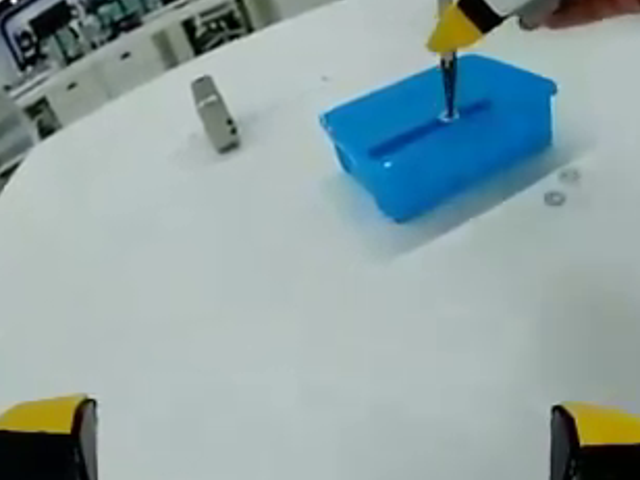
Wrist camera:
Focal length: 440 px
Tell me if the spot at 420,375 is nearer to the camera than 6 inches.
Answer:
No
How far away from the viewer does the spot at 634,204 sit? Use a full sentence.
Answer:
The distance between the lens and the spot at 634,204 is 9.6 inches.
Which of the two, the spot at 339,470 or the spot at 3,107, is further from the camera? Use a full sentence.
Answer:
As for the spot at 339,470 and the spot at 3,107, the farther away is the spot at 3,107.
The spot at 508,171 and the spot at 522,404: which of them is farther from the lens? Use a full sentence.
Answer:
Of the spot at 508,171 and the spot at 522,404, the more remote from the camera is the spot at 508,171.
